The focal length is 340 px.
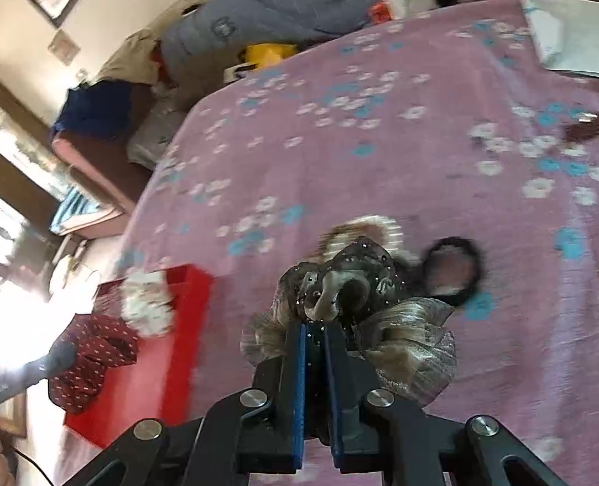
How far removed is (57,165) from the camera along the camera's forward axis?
300.6cm

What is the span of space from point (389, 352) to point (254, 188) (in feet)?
1.16

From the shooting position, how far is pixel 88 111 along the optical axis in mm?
1475

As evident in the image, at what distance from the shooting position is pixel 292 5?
1286 millimetres

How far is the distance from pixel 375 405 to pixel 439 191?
254 millimetres

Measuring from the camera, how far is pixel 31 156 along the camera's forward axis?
2710mm

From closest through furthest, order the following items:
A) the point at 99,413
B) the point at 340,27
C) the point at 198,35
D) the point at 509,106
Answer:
the point at 509,106 → the point at 99,413 → the point at 340,27 → the point at 198,35

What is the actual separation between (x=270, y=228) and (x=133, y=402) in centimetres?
27.2

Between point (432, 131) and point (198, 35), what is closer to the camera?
point (432, 131)

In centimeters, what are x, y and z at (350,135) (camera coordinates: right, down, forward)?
(6.1, -12.9, 39.1)

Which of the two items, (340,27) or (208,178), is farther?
(340,27)

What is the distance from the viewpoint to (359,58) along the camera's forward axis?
1.580 ft

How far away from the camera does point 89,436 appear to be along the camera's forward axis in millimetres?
349

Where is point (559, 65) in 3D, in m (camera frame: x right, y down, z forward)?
(0.301, -0.208, 0.267)

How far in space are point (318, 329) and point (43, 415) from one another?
2913 mm

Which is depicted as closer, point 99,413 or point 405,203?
point 405,203

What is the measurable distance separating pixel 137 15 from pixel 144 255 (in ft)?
7.12

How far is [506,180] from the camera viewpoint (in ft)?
0.83

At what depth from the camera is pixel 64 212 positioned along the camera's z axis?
2482 mm

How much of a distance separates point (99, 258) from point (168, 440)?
9.671ft

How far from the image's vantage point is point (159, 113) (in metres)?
1.74

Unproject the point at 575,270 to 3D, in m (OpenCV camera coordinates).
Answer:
(0.201, 0.020, 0.187)

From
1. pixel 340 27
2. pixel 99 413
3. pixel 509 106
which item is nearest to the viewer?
pixel 509 106
